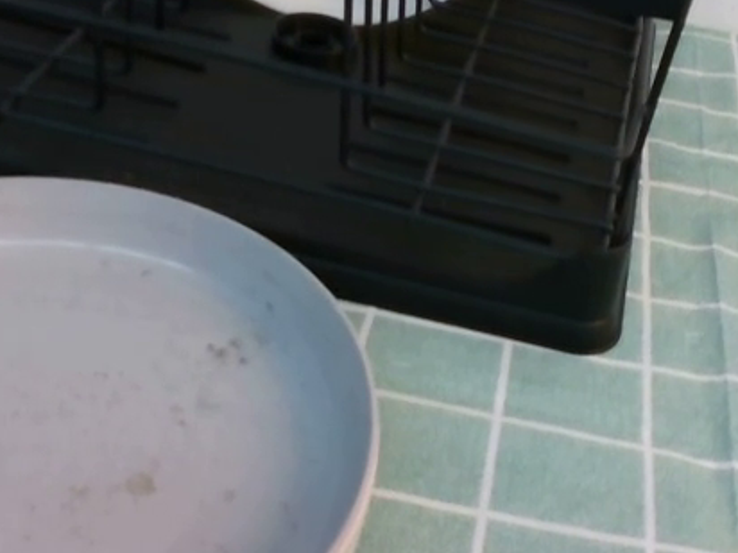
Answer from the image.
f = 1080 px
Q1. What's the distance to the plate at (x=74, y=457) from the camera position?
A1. Somewhere near 300 mm.

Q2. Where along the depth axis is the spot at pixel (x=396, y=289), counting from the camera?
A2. The depth is 386 mm.

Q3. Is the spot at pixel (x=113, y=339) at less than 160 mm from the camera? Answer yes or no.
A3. No

